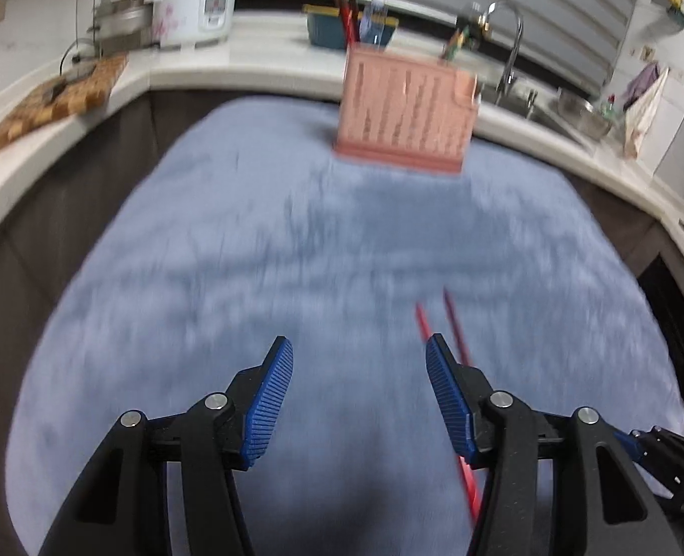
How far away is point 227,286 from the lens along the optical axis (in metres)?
0.222

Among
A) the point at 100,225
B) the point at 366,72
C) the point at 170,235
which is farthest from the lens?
the point at 100,225

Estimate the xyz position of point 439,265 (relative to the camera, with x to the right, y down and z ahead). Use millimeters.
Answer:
(88, -10, 270)

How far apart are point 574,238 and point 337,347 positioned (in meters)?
0.372

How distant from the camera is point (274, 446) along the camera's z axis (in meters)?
0.157

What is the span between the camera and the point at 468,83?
13.24 inches

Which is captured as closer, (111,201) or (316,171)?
(316,171)

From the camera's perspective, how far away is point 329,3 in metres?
0.775

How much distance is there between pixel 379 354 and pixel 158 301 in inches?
6.53

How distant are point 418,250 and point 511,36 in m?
1.143

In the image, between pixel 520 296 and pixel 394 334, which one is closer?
pixel 394 334

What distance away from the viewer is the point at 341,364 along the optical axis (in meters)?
0.198

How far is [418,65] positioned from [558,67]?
112.5cm

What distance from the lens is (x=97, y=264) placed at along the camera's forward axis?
216mm

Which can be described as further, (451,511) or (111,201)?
(111,201)

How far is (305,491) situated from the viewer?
14.3cm

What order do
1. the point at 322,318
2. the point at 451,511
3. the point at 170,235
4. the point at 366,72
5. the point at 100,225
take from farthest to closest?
the point at 100,225 > the point at 366,72 > the point at 170,235 > the point at 322,318 > the point at 451,511

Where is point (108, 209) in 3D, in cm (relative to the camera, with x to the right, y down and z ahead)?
(-45.8, -12.5, 46.5)

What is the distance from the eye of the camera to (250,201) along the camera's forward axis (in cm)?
29.1

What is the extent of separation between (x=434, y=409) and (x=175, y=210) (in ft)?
0.939

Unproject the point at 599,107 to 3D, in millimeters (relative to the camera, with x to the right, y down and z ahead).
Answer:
(1155, -751, 855)

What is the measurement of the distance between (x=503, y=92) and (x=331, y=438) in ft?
3.720

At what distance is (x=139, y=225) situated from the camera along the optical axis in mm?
253
